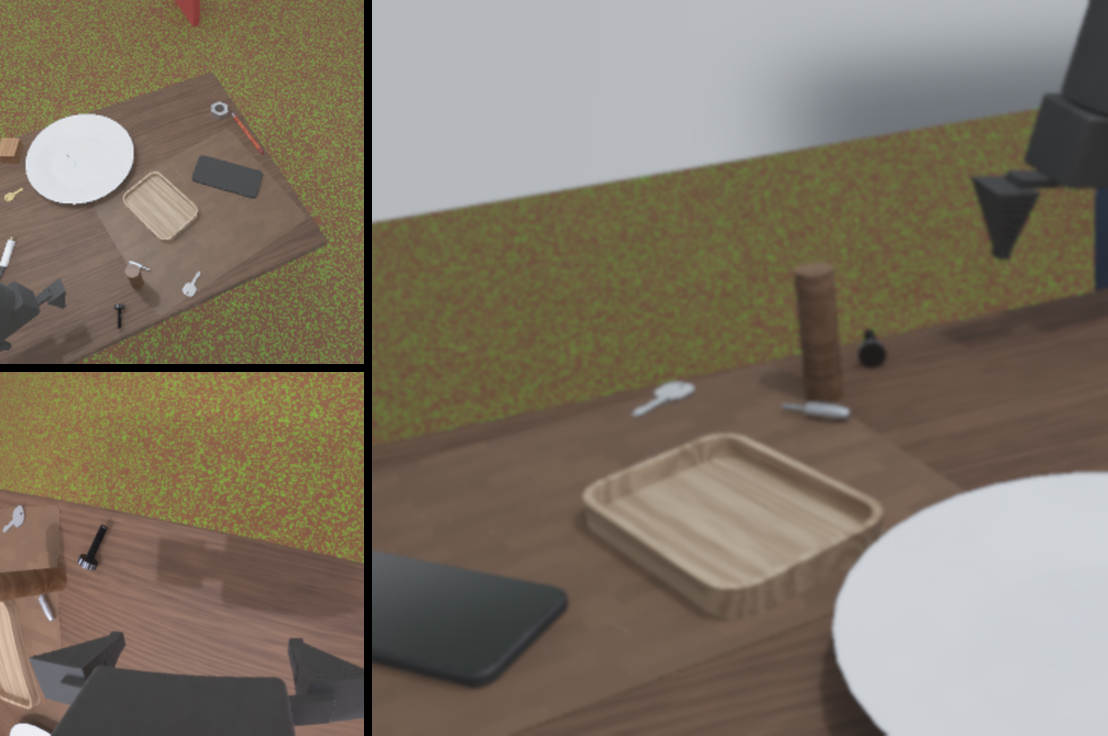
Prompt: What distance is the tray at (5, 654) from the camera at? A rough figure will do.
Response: 33 centimeters

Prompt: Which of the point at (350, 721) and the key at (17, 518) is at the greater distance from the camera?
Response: the key at (17, 518)

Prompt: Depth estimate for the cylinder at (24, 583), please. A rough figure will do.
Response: 22 centimeters

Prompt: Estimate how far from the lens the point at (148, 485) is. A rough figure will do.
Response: 119 centimeters

